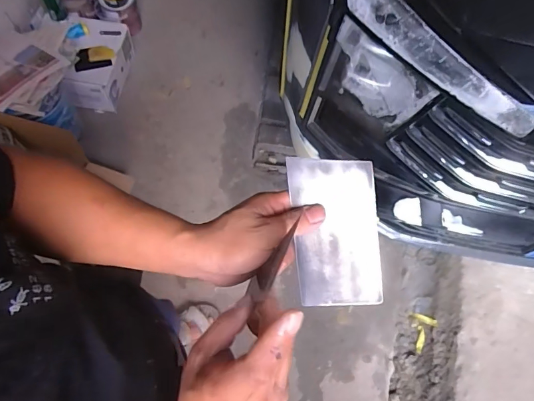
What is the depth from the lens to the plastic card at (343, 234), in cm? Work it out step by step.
Opposite edges: (329, 160), (340, 306)
Real size across the view ≈ 13.1 cm
Size in the image = √((340 − 329)² + (306 − 160)²) = 146 px
Focal length ≈ 390 px
Distance from the camera = focal length × real size / size in the image = 390 × 13.1 / 146 = 35.0 cm
